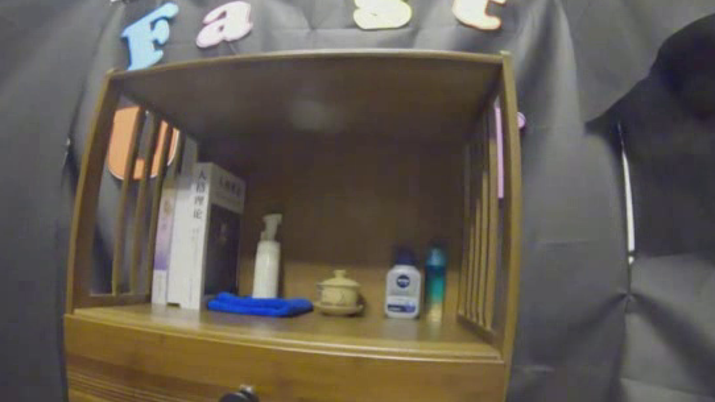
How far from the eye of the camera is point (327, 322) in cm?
59.5

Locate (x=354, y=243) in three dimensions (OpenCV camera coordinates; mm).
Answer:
(-6, 88, 777)

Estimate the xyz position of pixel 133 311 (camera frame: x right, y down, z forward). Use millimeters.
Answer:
(-322, 173, 529)

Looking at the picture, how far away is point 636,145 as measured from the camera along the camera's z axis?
890 millimetres

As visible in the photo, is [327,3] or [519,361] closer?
[519,361]

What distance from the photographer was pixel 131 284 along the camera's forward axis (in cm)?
60.6

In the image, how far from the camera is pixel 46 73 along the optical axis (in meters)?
1.139

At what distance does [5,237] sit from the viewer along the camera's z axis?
98.3cm

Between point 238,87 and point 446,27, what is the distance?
86.3 centimetres

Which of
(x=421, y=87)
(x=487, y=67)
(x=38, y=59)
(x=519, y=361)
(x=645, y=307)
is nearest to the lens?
(x=487, y=67)

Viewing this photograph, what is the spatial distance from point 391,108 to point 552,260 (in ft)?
1.995

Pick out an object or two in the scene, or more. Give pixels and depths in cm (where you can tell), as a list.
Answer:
- countertop (282, 331)
- spray bottle (268, 256): 73.7 cm
- box (203, 229): 65.0 cm

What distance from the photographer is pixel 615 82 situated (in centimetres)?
86.6

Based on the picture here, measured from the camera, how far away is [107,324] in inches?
17.15

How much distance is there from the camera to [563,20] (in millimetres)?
1134

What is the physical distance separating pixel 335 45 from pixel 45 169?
3.485 feet

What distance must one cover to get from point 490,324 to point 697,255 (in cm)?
54.5

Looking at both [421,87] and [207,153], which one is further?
[207,153]
